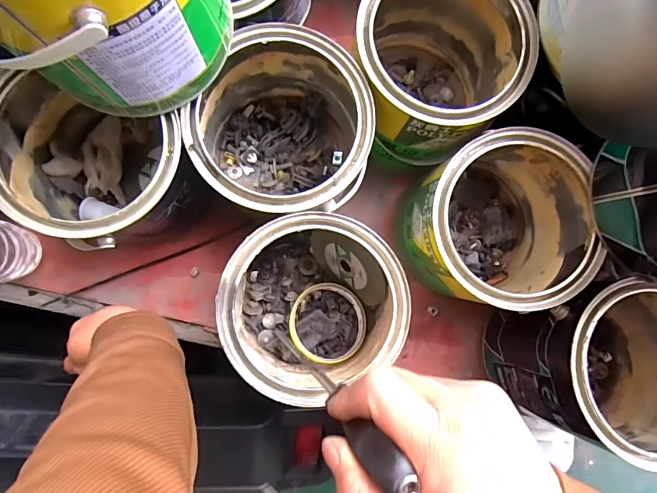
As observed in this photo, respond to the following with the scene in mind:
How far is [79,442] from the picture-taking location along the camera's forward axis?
0.807ft

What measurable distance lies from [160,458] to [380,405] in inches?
5.82

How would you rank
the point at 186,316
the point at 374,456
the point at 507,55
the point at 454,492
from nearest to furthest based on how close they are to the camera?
the point at 454,492 < the point at 374,456 < the point at 507,55 < the point at 186,316

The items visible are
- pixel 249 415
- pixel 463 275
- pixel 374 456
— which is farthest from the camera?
pixel 249 415

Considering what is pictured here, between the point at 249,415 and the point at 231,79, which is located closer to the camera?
the point at 231,79

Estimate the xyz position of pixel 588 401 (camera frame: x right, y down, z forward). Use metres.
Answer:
(0.217, 0.130, 0.328)

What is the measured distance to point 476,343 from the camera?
48.7 cm

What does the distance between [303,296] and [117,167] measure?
24.5 cm

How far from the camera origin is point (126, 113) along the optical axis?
31.6 centimetres

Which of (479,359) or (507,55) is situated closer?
(507,55)

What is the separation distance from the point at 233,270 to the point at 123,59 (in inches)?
6.60

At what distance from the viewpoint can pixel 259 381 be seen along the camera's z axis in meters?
0.327

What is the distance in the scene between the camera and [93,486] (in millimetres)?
215

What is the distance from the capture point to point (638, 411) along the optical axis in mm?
416

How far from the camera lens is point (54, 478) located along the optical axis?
21.9 centimetres

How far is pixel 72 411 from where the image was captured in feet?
0.895

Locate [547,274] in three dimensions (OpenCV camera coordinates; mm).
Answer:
(228, 29, 408)

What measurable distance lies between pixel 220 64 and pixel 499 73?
282mm

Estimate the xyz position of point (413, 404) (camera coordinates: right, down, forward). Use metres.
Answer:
(0.043, 0.080, 0.199)

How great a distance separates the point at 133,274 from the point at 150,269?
0.067 ft

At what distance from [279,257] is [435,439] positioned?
0.306 m

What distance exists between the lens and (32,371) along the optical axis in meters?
0.779

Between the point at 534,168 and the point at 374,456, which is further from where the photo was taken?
the point at 534,168
